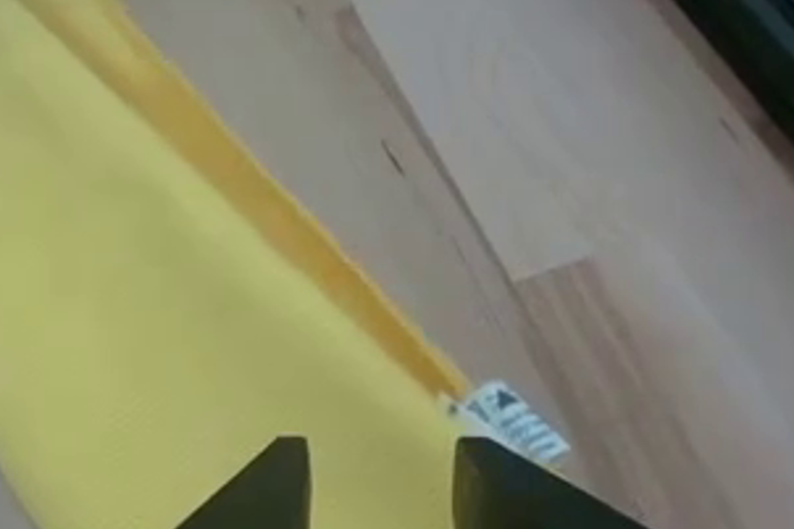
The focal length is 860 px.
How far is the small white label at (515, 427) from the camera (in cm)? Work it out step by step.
Real span ≈ 2.5 cm
Edges: (470, 393), (556, 459)
Span in the image = √((556 − 470)² + (459 − 393)²) = 108 px
Depth = focal length × real span / span in the image = 860 × 2.5 / 108 = 19.9 cm
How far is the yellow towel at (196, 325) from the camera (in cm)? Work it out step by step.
Real span ≈ 10.1 cm
Edges: (15, 488), (311, 223)
Span in the image = √((311 − 15)² + (488 − 223)²) = 397 px
Depth = focal length × real span / span in the image = 860 × 10.1 / 397 = 21.9 cm
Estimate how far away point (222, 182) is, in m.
0.239
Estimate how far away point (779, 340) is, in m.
0.213
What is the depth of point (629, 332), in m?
0.216
